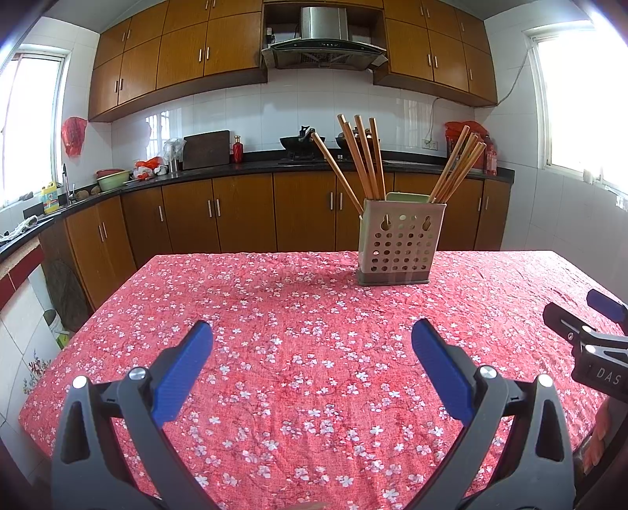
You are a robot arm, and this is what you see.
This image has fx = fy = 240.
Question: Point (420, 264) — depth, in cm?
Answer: 38.1

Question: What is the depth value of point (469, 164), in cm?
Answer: 28.7

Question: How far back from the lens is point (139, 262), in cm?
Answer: 151.8

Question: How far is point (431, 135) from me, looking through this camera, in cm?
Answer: 184.7

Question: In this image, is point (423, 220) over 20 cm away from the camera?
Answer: yes

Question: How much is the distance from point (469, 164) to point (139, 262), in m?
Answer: 2.016

